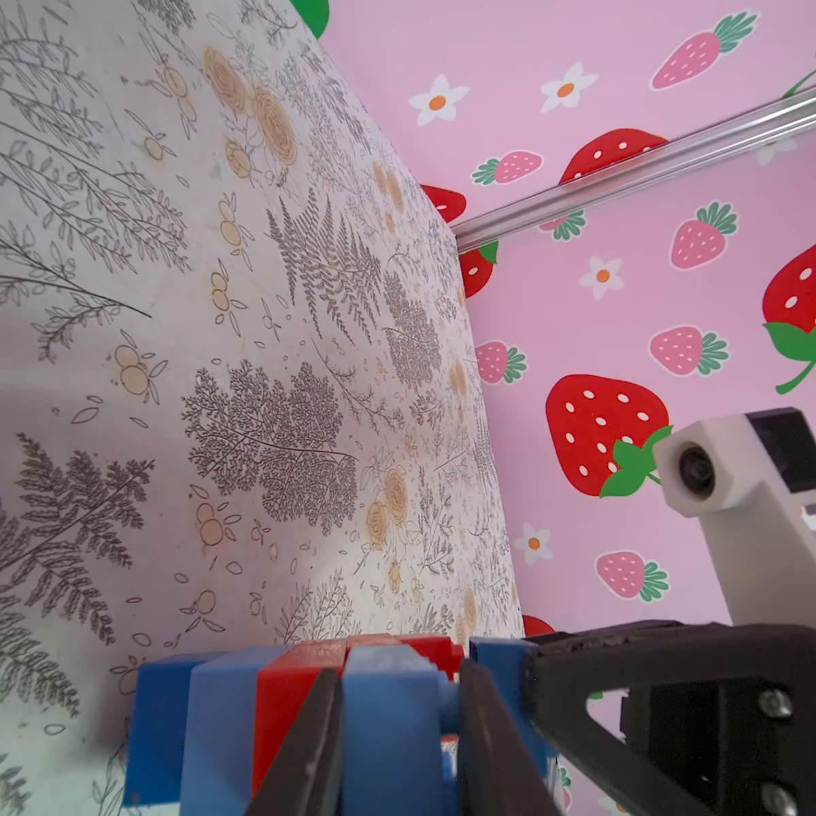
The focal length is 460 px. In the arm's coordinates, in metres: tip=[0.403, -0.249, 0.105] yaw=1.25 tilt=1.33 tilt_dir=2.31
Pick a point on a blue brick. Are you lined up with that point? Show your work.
Blue brick: at (213, 783)
Spot straight below the gripper: (222, 688)
Gap right in the image ≈ 0.005 m
Gap up in the image ≈ -0.018 m
Image right, in the arm's axes = (cos(yaw), sin(yaw)) = (cos(1.25), sin(1.25)) = (0.315, 0.949)
Image up, in the arm's axes = (-sin(yaw), cos(yaw)) = (-0.949, 0.315)
Move = gap right * image right + gap up * image up = 0.005 * (0.315, 0.949) + (-0.018) * (-0.949, 0.315) = (0.019, -0.001) m
Goal = tip + move = (0.403, -0.249) + (0.019, -0.001) = (0.422, -0.250) m
Length of the move = sqrt(0.019^2 + (-0.001)^2) = 0.019 m
Lined up (within 0.02 m)? 0.019 < 0.02, so yes
